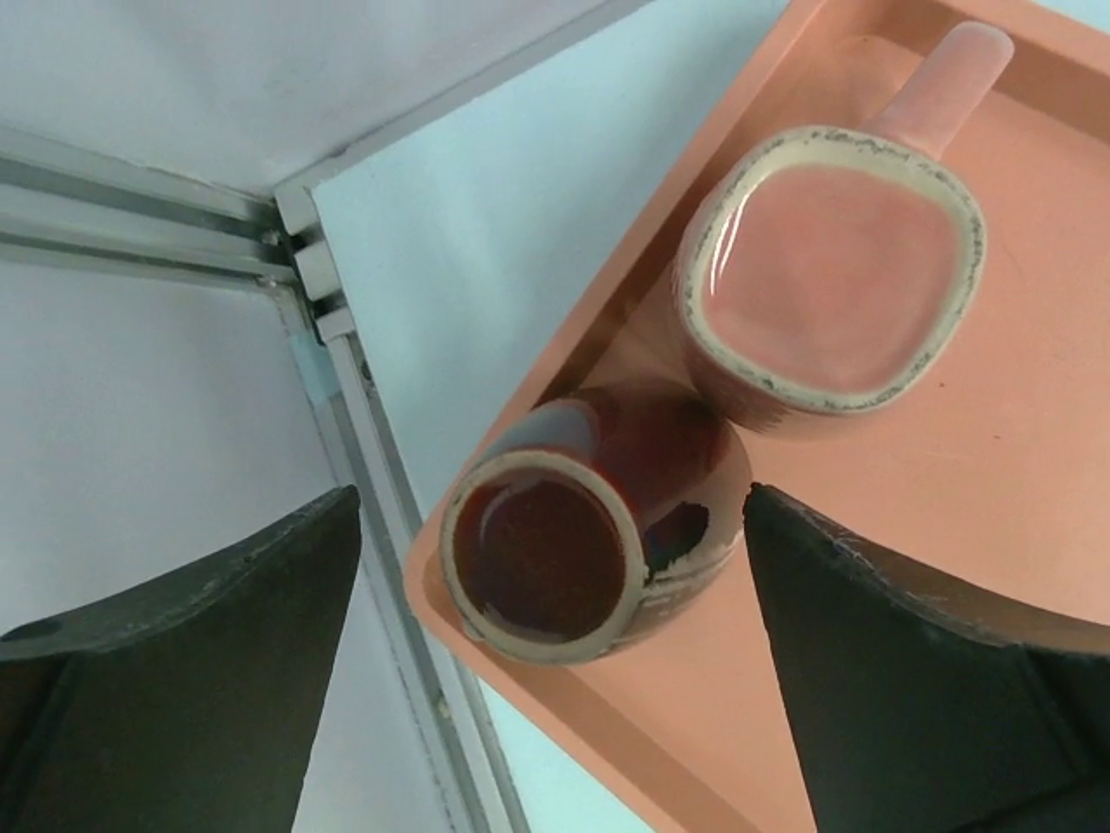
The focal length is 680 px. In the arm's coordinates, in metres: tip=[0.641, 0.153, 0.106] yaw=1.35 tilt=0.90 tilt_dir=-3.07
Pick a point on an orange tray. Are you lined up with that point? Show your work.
Orange tray: at (972, 521)
Spot straight below the gripper: (552, 502)
Gap right in the picture: about 0.095 m
Gap up in the picture: about -0.012 m
Picture right, in the arm's axes = (cos(yaw), sin(yaw)) = (cos(1.35), sin(1.35)) = (0.219, 0.976)
Picture up, in the arm's axes = (-sin(yaw), cos(yaw)) = (-0.976, 0.219)
Move = gap right * picture right + gap up * picture up = 0.095 * (0.219, 0.976) + (-0.012) * (-0.976, 0.219) = (0.033, 0.090) m
Goal = tip + move = (0.641, 0.153) + (0.033, 0.090) = (0.674, 0.243) m
Length of the move = sqrt(0.033^2 + 0.090^2) = 0.096 m
Lined up (within 0.02 m)? 0.096 >= 0.02, so no
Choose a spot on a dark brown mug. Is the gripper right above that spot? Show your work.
Dark brown mug: at (540, 566)
Spot straight below the gripper: (552, 502)
Gap right in the picture: about 0.005 m
Gap up in the picture: about -0.009 m
Picture right, in the arm's axes = (cos(yaw), sin(yaw)) = (cos(1.35), sin(1.35)) = (0.219, 0.976)
Picture up, in the arm's axes = (-sin(yaw), cos(yaw)) = (-0.976, 0.219)
Move = gap right * picture right + gap up * picture up = 0.005 * (0.219, 0.976) + (-0.009) * (-0.976, 0.219) = (0.010, 0.003) m
Goal = tip + move = (0.641, 0.153) + (0.010, 0.003) = (0.651, 0.156) m
Length of the move = sqrt(0.010^2 + 0.003^2) = 0.010 m
Lined up (within 0.02 m)? 0.010 < 0.02, so yes
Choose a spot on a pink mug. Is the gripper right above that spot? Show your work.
Pink mug: at (835, 278)
Spot straight below the gripper: (552, 502)
Gap right in the picture: about 0.056 m
Gap up in the picture: about 0.041 m
Picture right, in the arm's axes = (cos(yaw), sin(yaw)) = (cos(1.35), sin(1.35)) = (0.219, 0.976)
Picture up, in the arm's axes = (-sin(yaw), cos(yaw)) = (-0.976, 0.219)
Move = gap right * picture right + gap up * picture up = 0.056 * (0.219, 0.976) + 0.041 * (-0.976, 0.219) = (-0.028, 0.064) m
Goal = tip + move = (0.641, 0.153) + (-0.028, 0.064) = (0.613, 0.217) m
Length of the move = sqrt((-0.028)^2 + 0.064^2) = 0.070 m
Lined up (within 0.02 m)? 0.070 >= 0.02, so no
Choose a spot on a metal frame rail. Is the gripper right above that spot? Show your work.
Metal frame rail: at (349, 367)
Spot straight below the gripper: (552, 502)
Gap right in the picture: about -0.126 m
Gap up in the picture: about 0.036 m
Picture right, in the arm's axes = (cos(yaw), sin(yaw)) = (cos(1.35), sin(1.35)) = (0.219, 0.976)
Picture up, in the arm's axes = (-sin(yaw), cos(yaw)) = (-0.976, 0.219)
Move = gap right * picture right + gap up * picture up = -0.126 * (0.219, 0.976) + 0.036 * (-0.976, 0.219) = (-0.063, -0.115) m
Goal = tip + move = (0.641, 0.153) + (-0.063, -0.115) = (0.578, 0.038) m
Length of the move = sqrt((-0.063)^2 + (-0.115)^2) = 0.131 m
Lined up (within 0.02 m)? 0.131 >= 0.02, so no
